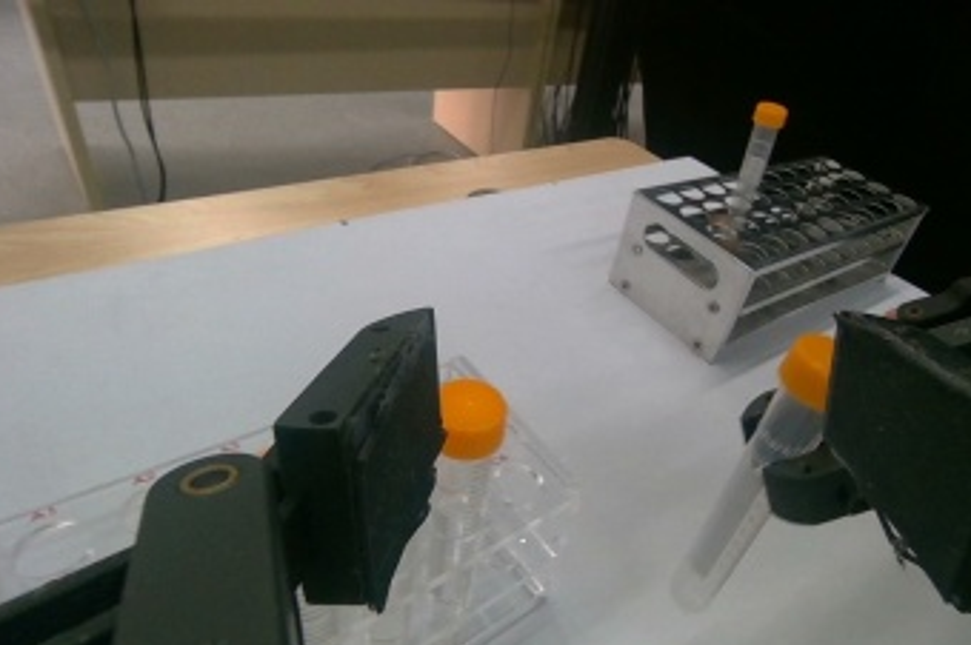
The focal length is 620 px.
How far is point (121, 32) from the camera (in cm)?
117.6
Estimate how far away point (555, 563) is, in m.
0.271
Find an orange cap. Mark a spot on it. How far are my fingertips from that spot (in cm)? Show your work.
Where the fingertips would meet: pixel (625, 353), depth ≈ 11.2 cm
Orange cap: pixel (472, 400), depth ≈ 16.6 cm
Ahead = object depth - fingertip depth = 16.6 - 11.2 = 5.4 cm
Right of the fingertips ≈ -3.6 cm
Down from the fingertips ≈ 1.4 cm
Distance = √(ahead² + right² + down²) = √(5.4² + (-3.6)² + 1.4²) = 6.6 cm
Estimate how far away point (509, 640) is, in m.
0.240
